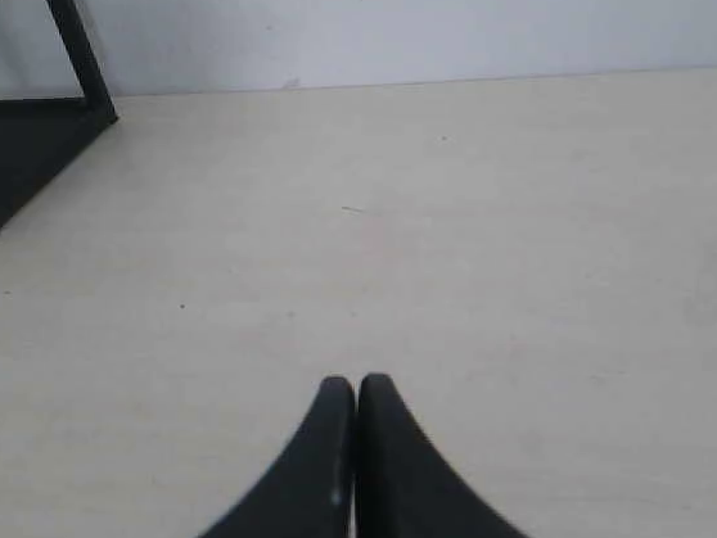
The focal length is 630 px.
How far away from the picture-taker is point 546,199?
1.549 feet

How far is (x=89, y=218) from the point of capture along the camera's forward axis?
1.724ft

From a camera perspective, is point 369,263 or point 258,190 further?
point 258,190

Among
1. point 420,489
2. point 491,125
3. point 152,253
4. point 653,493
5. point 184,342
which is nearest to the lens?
point 420,489

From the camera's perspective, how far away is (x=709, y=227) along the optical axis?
1.384ft

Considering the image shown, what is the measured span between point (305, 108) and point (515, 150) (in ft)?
0.770

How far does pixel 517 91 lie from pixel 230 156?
0.953ft

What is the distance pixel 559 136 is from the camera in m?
0.548

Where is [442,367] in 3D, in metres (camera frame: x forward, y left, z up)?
(0.348, -0.046, -0.054)

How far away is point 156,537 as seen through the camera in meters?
0.290

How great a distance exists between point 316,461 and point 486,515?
0.023m

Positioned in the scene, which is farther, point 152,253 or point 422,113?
point 422,113

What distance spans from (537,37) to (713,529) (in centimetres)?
51.5

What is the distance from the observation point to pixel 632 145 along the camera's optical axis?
0.521 m

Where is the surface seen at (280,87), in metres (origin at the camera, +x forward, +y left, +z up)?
(0.697, 0.086, 0.201)

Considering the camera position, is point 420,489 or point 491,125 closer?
point 420,489

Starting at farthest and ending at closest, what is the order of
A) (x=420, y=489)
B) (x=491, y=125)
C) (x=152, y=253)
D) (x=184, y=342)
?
(x=491, y=125) > (x=152, y=253) > (x=184, y=342) > (x=420, y=489)

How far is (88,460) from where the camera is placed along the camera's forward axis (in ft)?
1.077

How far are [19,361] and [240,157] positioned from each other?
0.267 m

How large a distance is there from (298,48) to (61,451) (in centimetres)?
47.6

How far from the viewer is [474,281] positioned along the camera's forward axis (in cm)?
40.4

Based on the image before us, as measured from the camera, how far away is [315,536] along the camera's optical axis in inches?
2.68

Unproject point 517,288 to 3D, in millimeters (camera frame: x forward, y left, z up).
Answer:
(396, -99, -12)
